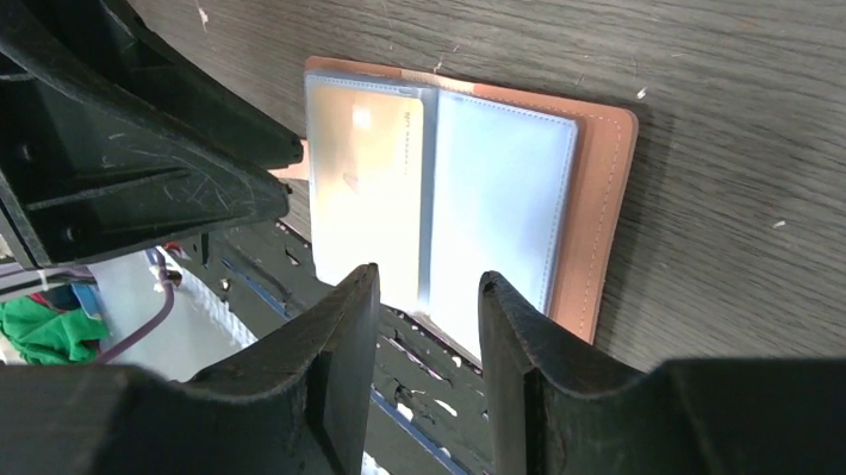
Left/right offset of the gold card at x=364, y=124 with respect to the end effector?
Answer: Left by 25 mm.
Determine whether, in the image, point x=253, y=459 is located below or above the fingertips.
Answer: Below.
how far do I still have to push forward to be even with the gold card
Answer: Approx. 77 mm.
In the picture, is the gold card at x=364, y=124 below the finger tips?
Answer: No.
